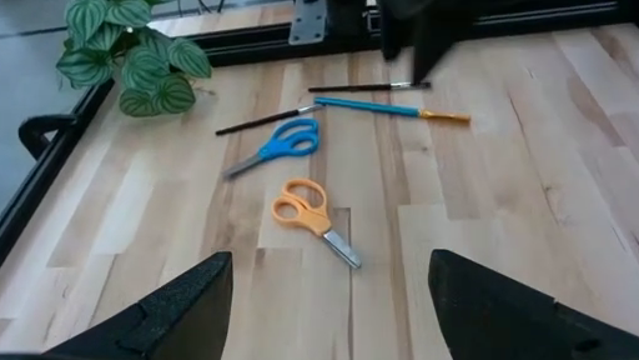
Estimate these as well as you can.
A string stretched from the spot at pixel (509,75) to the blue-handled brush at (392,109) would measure 0.150 m.
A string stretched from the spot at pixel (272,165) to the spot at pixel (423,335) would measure 0.233 m.
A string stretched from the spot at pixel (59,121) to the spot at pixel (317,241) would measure 0.386 m.
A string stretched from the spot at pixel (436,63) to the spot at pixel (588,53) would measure 0.326 m.
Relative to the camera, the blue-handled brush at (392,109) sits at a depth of 0.475 m.
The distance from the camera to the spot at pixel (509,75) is 0.498 m.
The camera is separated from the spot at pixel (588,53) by 0.508 m.
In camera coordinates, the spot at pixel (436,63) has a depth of 0.297 m.
